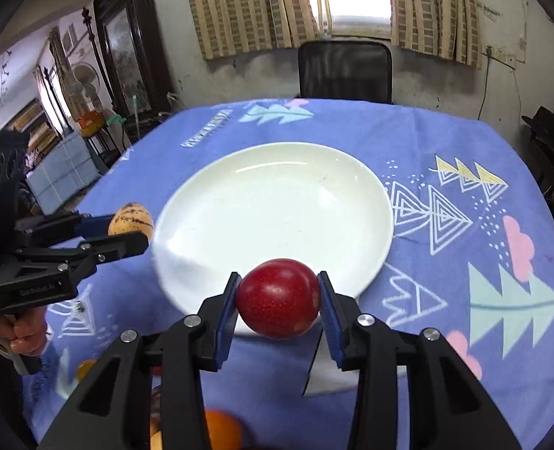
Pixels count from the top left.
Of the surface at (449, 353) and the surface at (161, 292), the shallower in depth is the surface at (449, 353).
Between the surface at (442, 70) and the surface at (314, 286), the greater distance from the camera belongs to the surface at (442, 70).
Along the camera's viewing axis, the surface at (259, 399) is 139 millimeters out.
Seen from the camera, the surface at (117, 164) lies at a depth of 433 millimeters.
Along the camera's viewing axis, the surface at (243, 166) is 312 millimeters out.
